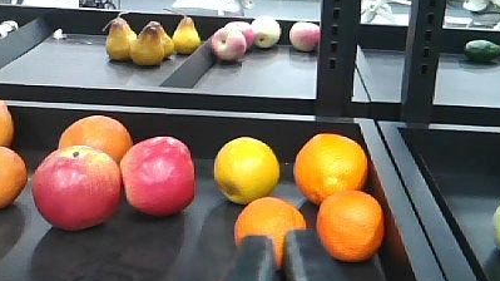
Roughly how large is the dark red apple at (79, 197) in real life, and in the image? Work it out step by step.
True size ≈ 9.0 cm
Opposite edges: (69, 147), (85, 227)
Size in the image = √((85 − 69)² + (227 − 147)²) = 82 px
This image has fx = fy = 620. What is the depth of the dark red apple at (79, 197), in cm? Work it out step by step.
Depth = focal length × true size ÷ size in the image = 620 × 9.0 ÷ 82 = 68.0 cm
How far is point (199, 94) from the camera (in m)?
0.99
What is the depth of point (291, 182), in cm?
84.7
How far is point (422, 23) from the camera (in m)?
0.87
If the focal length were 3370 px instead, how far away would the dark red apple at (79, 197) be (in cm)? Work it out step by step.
Depth = focal length × true size ÷ size in the image = 3370 × 9.0 ÷ 82 = 369.9 cm
